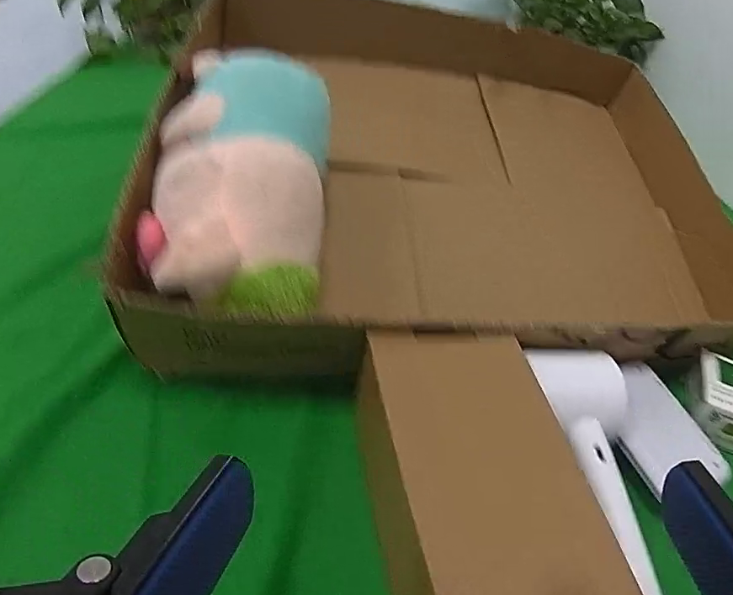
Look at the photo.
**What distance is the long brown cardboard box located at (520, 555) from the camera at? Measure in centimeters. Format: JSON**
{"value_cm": 16.4}

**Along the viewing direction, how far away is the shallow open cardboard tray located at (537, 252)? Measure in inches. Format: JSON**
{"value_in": 14.4}

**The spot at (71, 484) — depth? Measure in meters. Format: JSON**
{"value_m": 0.218}

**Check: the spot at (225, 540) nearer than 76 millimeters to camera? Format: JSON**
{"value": false}

